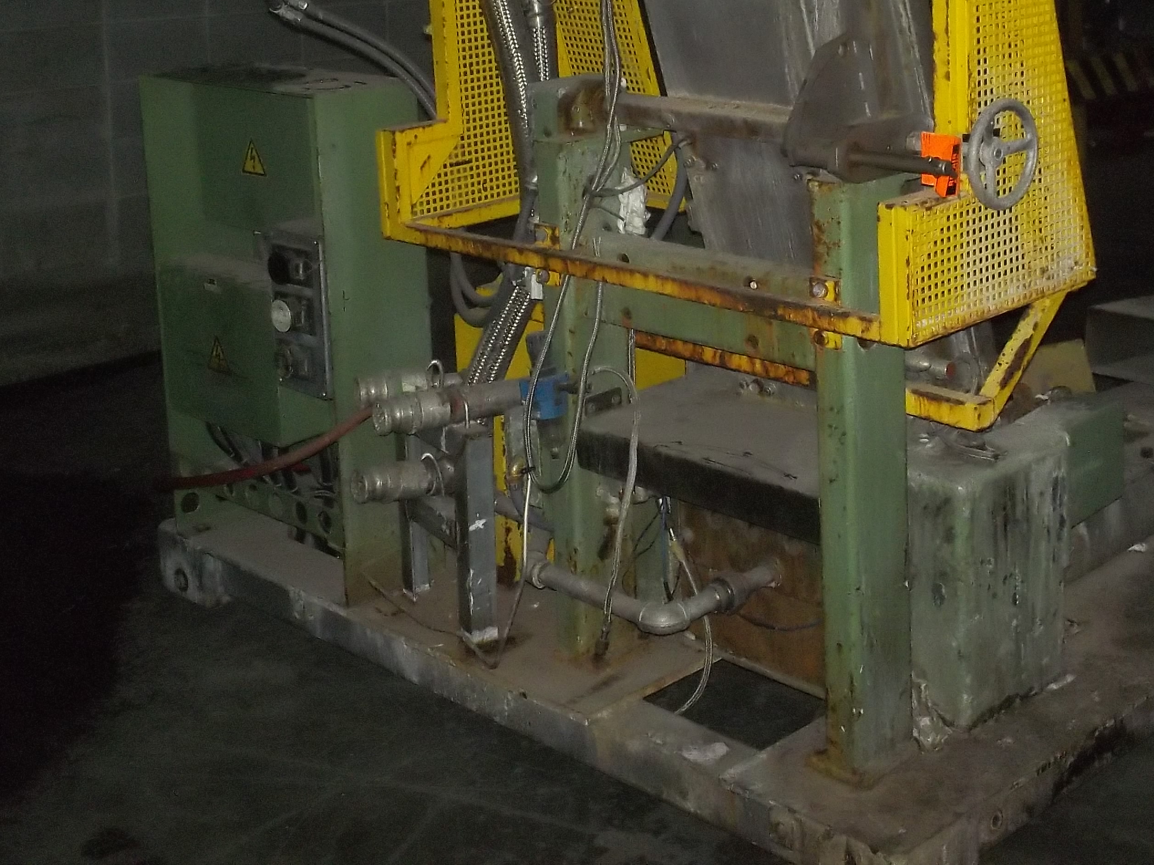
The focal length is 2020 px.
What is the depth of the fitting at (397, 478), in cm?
412.6
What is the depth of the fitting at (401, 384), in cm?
414.8
